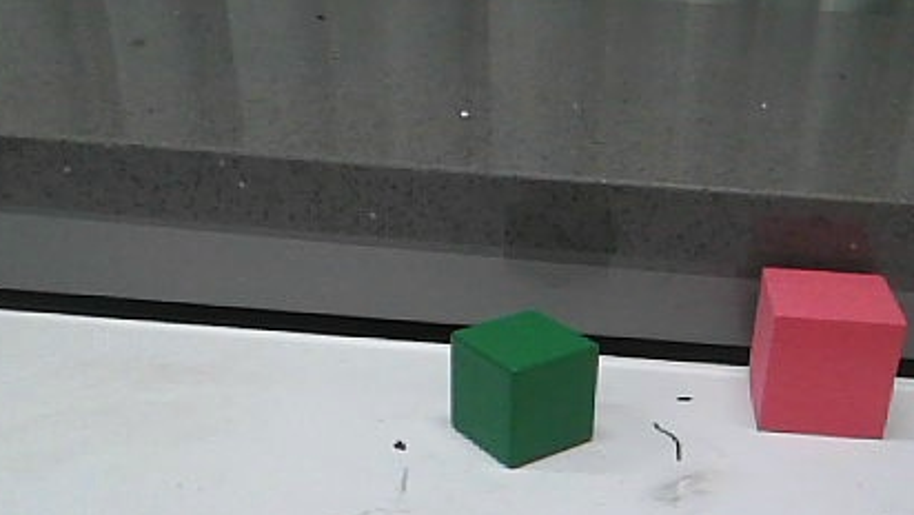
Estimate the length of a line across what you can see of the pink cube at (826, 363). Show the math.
Real size: about 8.1 cm
Opposite edges: (821, 434), (834, 270)
Apparent size = sqrt((834 - 821)^2 + (434 - 270)^2) = 165 px
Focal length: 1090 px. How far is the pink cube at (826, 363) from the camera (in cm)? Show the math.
Depth = focal length * real size / apparent size = 1090 * 8.1 / 165 = 53.5 cm
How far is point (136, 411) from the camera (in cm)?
50.3
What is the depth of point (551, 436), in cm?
48.1
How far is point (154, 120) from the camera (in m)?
0.587
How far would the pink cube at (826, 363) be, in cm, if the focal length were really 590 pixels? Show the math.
Depth = focal length * real size / apparent size = 590 * 8.1 / 165 = 29.0 cm
